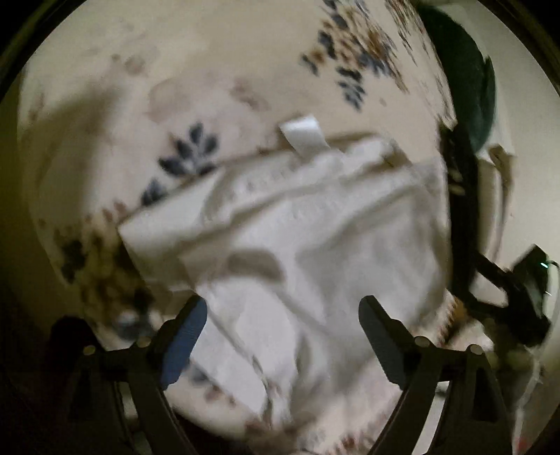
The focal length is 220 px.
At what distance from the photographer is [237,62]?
9.1cm

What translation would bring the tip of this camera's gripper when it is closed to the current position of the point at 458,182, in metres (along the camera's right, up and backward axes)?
(0.391, 0.150, -0.204)

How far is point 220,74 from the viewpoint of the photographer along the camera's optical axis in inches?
3.51

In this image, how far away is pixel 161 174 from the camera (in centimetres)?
9.0

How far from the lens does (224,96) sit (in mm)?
96

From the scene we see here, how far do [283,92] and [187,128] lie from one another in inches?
2.45

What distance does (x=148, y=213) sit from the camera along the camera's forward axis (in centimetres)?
8.7

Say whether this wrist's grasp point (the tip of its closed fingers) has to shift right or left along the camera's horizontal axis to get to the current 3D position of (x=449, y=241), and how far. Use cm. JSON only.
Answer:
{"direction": "right", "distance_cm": 41.6}

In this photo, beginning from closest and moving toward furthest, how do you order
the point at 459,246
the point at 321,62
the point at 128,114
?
1. the point at 128,114
2. the point at 321,62
3. the point at 459,246

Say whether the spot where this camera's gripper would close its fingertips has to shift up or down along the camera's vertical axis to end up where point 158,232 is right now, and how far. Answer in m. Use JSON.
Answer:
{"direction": "up", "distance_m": 0.036}

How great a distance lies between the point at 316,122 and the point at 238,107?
51 millimetres

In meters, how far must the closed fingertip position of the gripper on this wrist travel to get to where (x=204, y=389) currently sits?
0.091

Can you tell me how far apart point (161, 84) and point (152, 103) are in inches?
0.47

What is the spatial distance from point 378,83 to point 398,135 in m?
0.061

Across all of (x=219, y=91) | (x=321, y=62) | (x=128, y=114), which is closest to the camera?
(x=128, y=114)

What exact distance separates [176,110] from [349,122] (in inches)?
4.59

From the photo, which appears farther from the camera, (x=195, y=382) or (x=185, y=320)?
(x=195, y=382)

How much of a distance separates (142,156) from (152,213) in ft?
0.095

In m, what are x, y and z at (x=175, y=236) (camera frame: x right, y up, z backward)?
(-0.053, -0.001, -0.097)

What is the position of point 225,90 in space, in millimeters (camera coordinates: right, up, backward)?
(-31, 80, -95)

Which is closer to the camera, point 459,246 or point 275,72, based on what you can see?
point 275,72

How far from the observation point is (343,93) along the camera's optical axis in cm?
12.9

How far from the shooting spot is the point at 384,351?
7.2 cm

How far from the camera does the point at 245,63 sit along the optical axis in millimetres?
93

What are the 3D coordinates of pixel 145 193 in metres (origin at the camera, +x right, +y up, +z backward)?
(-0.067, 0.020, -0.087)

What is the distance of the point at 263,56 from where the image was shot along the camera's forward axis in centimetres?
9.6
